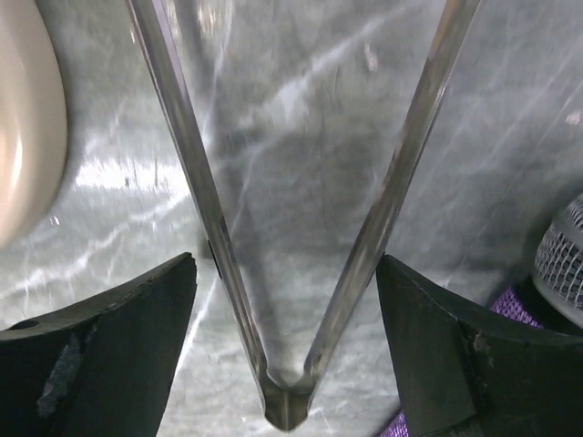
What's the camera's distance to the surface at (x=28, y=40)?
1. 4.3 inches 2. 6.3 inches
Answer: 1.
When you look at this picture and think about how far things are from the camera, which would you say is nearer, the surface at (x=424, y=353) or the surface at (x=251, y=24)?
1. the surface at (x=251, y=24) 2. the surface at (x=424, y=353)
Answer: 2.
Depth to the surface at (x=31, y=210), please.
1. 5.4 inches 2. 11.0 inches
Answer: 1.
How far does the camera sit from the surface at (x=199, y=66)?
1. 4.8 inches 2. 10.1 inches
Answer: 1.
